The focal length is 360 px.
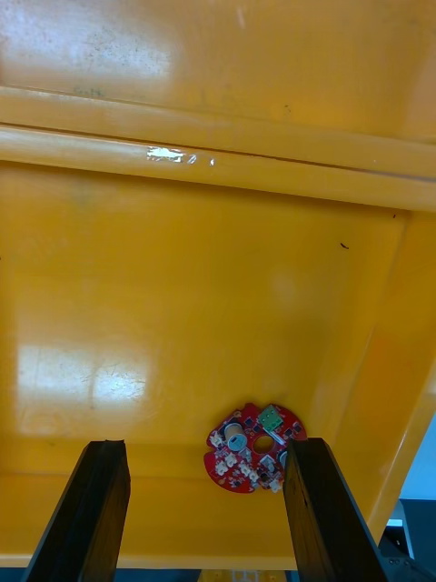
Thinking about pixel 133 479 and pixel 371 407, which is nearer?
pixel 371 407

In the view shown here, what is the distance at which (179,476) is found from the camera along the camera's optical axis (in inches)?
12.73

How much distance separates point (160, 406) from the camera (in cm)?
29.4

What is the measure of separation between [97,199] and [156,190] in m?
0.039

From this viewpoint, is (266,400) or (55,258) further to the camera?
(266,400)

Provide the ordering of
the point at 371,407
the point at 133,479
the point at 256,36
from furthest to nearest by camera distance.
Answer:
the point at 133,479 > the point at 371,407 > the point at 256,36

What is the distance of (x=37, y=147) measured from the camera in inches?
6.32

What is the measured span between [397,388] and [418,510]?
0.600 meters

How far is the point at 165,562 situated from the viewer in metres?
0.279

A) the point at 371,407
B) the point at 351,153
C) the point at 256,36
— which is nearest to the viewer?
the point at 351,153

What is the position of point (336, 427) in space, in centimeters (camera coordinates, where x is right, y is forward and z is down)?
(11.3, 31.5, 12.9)

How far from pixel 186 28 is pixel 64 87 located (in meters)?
0.079

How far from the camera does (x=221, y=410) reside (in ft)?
0.982

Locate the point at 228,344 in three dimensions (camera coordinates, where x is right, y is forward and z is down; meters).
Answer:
(0.015, 0.277, 0.048)

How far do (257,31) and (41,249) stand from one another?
19.1 centimetres

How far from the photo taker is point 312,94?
0.217 m

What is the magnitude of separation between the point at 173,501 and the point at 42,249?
0.239m

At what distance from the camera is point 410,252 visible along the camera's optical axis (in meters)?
0.247

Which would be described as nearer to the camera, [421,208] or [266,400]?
[421,208]

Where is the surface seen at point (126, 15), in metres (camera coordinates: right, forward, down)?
(-0.046, 0.197, -0.149)

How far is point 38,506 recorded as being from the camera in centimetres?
29.7

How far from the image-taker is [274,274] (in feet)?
0.846

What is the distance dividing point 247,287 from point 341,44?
0.162 m
